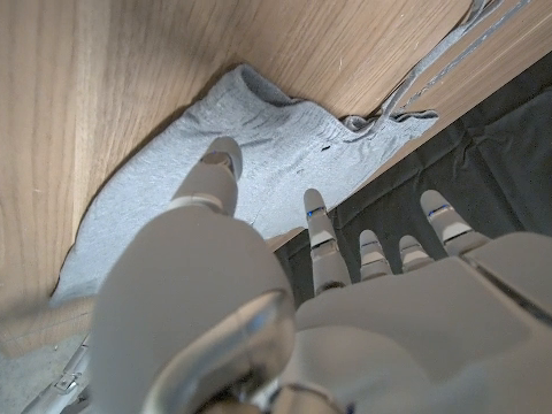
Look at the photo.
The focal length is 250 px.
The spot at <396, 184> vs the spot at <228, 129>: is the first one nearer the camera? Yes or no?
No
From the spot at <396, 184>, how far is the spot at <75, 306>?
~72.3 cm
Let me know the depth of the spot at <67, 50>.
~14.1 cm
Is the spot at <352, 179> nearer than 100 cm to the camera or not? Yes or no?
Yes
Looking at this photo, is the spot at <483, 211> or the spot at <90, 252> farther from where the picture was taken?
The spot at <483, 211>
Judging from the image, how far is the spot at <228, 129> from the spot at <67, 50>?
~10.1 cm
